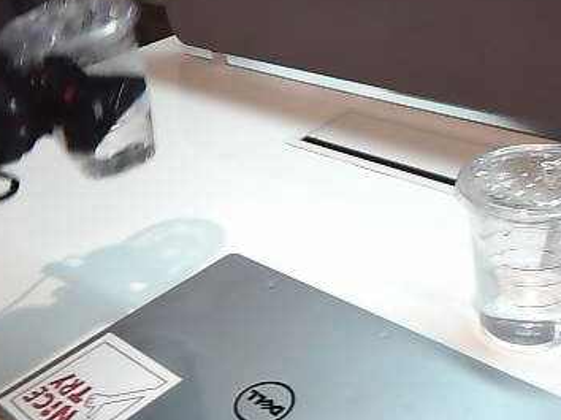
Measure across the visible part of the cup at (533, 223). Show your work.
Physical span ≈ 13.9 cm
Edges: (533, 145), (533, 346)
Span in the image = 346 - 145 = 201 px
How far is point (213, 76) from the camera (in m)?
1.076
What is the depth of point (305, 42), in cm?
95.9
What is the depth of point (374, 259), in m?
0.635
